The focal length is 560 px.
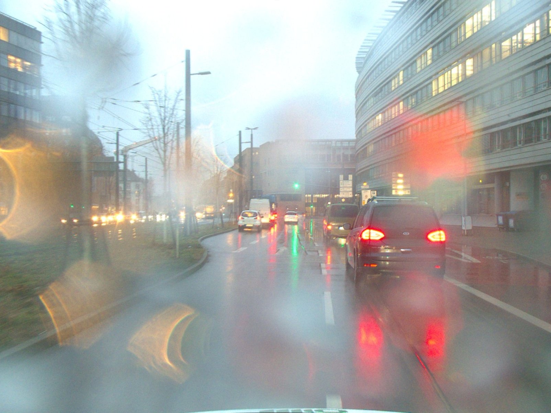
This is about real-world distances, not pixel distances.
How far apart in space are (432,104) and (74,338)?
173 feet

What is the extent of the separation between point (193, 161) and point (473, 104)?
32363 millimetres

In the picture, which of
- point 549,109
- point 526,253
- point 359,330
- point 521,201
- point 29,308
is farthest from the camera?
point 521,201

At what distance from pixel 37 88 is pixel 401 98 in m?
49.2

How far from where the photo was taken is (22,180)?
77.7m

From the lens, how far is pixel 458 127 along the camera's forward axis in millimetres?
54358

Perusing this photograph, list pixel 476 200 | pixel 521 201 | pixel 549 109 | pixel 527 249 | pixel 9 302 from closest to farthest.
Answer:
pixel 9 302 < pixel 527 249 < pixel 549 109 < pixel 521 201 < pixel 476 200

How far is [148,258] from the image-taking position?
52.6 ft

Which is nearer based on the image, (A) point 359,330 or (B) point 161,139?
(A) point 359,330

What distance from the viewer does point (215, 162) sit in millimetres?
44608

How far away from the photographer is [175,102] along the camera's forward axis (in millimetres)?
21377

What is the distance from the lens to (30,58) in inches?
390

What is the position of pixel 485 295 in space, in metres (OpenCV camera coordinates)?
(3.80, 1.54, 10.06)

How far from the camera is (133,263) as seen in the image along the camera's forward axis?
47.8 feet

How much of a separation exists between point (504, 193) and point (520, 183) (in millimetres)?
1420

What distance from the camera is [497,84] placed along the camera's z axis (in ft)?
141

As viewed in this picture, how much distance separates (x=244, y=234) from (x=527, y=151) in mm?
20681

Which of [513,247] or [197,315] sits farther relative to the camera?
[513,247]

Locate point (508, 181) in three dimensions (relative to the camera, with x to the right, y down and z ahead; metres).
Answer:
(18.15, -1.82, 43.33)

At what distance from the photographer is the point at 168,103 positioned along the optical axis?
21363 mm

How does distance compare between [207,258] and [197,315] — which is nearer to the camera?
[197,315]

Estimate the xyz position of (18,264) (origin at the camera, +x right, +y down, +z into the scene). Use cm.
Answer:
(-704, 153, 1524)

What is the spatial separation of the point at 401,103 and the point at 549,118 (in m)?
20.1
